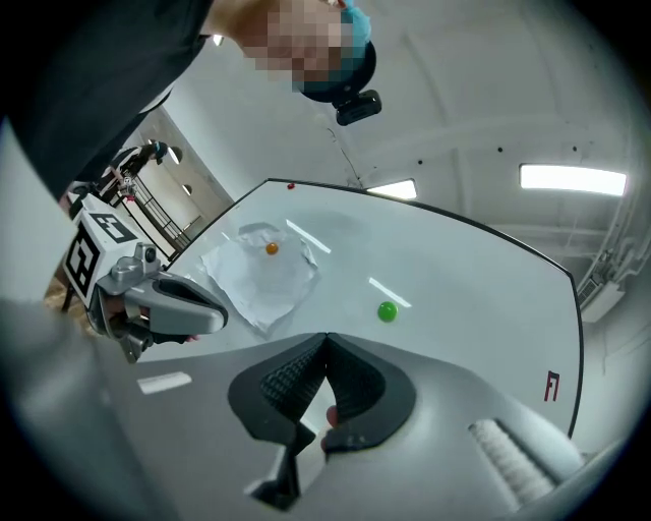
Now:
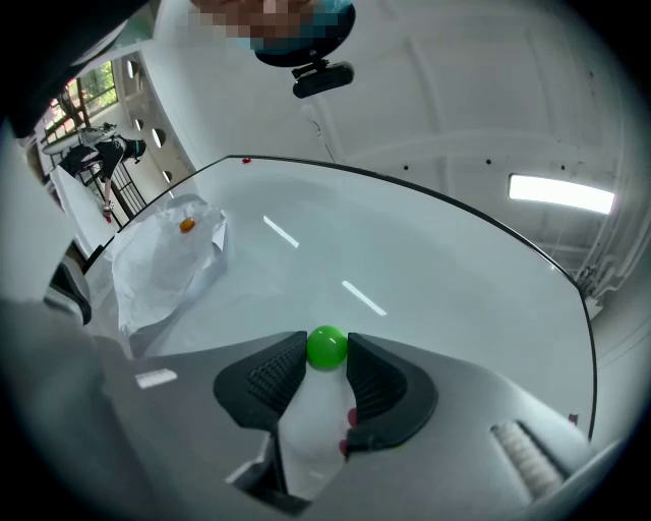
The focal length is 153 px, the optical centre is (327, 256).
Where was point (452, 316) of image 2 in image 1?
[448, 295]
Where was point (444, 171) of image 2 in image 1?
[457, 162]
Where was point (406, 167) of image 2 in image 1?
[420, 161]
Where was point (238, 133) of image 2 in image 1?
[255, 146]
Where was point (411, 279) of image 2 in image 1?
[426, 276]
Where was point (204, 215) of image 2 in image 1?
[283, 240]
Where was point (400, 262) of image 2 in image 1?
[419, 266]
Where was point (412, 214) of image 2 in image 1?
[426, 232]
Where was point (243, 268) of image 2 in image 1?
[332, 276]
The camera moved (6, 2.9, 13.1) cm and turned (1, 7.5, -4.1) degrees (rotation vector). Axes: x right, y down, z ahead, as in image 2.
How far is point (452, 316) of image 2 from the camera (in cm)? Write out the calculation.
In image 1: (448, 295)
Lens distortion: too large to triangulate
Depth by eye ≈ 11.2 cm
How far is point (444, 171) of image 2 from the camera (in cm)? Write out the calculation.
In image 1: (457, 162)
Lens distortion: too large to triangulate
Depth by eye ≈ 158.4 cm
